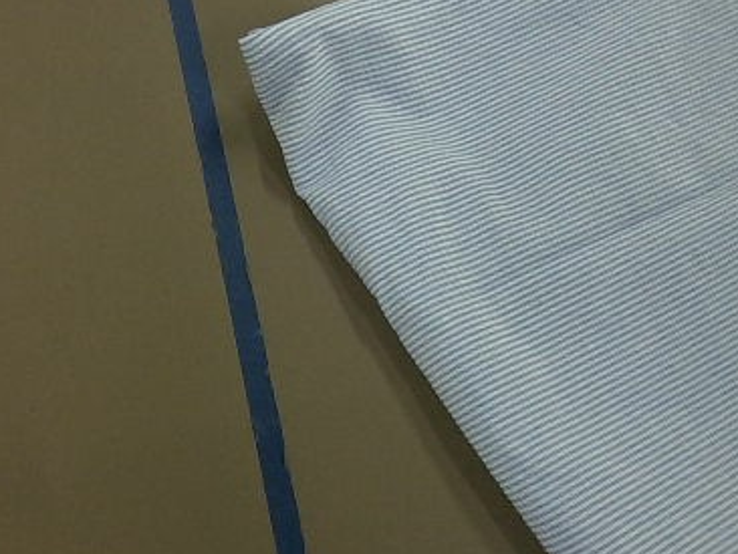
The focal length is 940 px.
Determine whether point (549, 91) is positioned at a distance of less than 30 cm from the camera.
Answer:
No.
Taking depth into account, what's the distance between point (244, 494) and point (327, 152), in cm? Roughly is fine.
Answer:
~14 cm.
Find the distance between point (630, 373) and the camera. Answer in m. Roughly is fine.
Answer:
~0.36 m.
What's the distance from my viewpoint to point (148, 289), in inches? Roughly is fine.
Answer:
~14 in.
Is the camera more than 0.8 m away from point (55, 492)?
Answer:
No.
